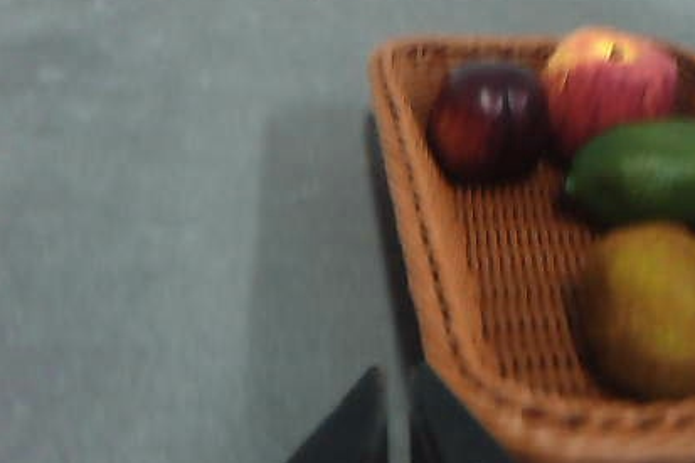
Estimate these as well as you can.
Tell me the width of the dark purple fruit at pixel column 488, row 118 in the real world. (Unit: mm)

The width across the dark purple fruit at pixel column 488, row 118 works out to 62mm.

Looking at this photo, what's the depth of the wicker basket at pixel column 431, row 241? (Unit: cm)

The distance from the camera to the wicker basket at pixel column 431, row 241 is 27.0cm.

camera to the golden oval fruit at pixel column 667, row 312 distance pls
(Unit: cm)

Measured from the camera, the golden oval fruit at pixel column 667, row 312 is 26.1cm away.

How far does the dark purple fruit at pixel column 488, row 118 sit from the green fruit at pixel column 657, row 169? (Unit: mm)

Straight-line distance, the green fruit at pixel column 657, row 169 to the dark purple fruit at pixel column 488, row 118: 82mm.

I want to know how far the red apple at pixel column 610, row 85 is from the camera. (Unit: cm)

The red apple at pixel column 610, row 85 has a depth from the camera of 37.8cm.

